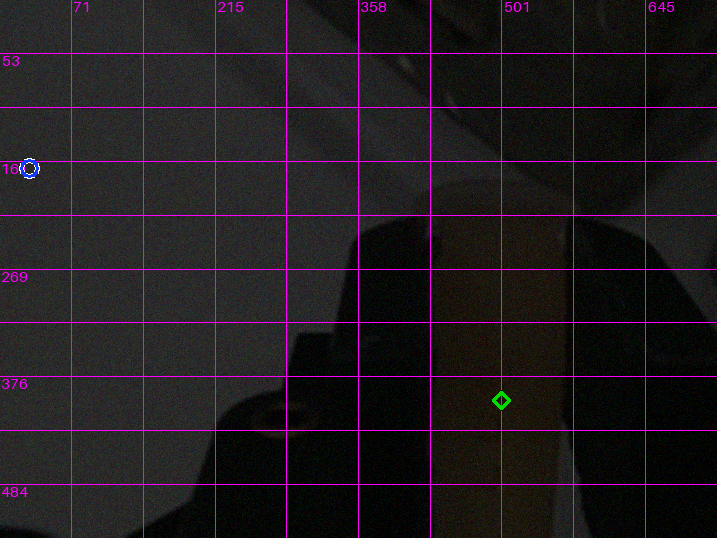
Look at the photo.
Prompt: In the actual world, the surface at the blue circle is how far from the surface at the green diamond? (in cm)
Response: ~16.3 cm

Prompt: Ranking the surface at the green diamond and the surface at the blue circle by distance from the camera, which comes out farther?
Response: the surface at the blue circle

